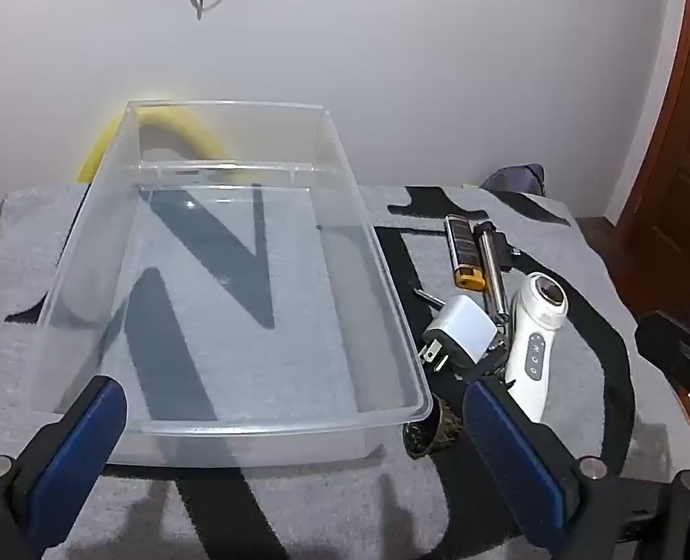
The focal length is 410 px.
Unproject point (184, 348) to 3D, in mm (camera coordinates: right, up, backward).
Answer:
(-93, -41, -226)

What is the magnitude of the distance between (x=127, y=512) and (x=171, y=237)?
0.639 ft

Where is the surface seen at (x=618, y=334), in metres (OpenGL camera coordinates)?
(0.247, -0.051, -0.306)

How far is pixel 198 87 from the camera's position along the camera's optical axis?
94.0cm

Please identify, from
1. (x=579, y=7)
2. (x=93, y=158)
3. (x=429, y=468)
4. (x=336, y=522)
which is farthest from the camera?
(x=579, y=7)

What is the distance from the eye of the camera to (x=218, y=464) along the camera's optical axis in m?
0.18

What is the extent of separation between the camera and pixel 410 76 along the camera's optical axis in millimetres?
1113

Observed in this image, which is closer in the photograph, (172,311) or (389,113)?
(172,311)

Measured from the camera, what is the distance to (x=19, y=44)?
657 millimetres

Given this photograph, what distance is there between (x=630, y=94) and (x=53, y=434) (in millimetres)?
2175

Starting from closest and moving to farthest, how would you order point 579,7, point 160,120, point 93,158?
point 160,120 < point 93,158 < point 579,7

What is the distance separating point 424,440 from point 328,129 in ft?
0.73

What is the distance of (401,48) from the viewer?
3.425 feet

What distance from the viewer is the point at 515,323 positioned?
277 millimetres

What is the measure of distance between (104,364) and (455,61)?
126.7cm

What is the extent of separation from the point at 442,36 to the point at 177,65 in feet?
2.52

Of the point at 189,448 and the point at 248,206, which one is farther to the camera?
the point at 248,206

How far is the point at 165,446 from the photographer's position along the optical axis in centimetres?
14.9

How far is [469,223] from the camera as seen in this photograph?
0.35 metres

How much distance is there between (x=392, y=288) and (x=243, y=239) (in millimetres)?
147

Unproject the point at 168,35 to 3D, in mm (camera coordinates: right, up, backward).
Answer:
(-423, 612, -819)

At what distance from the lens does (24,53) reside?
2.225ft

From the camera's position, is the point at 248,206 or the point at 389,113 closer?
the point at 248,206
